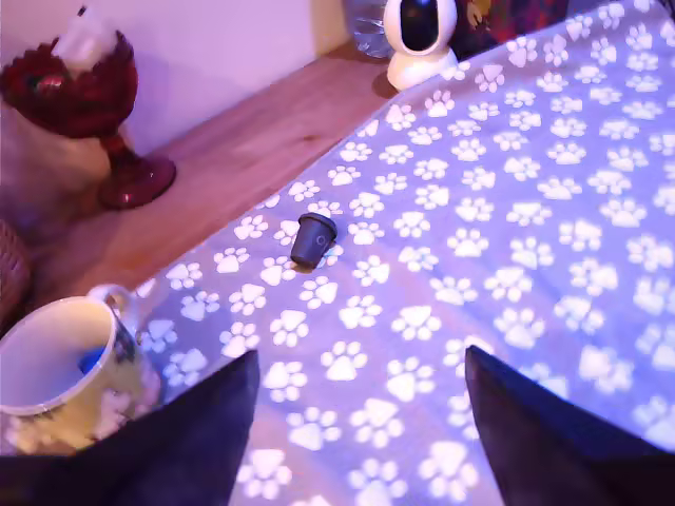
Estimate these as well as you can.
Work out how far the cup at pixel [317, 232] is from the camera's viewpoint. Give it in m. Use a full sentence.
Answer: The cup at pixel [317, 232] is at a depth of 0.398 metres.
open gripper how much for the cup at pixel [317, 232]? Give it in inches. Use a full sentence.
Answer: A gripper closing on the cup at pixel [317, 232] needs an opening of about 1.2 inches.
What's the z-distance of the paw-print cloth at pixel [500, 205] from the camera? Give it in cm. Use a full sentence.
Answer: Along the camera's viewing axis, the paw-print cloth at pixel [500, 205] is 41.4 centimetres out.
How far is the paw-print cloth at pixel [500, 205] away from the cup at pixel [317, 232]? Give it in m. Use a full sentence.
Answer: Going straight from the paw-print cloth at pixel [500, 205] to the cup at pixel [317, 232] covers 0.160 metres.
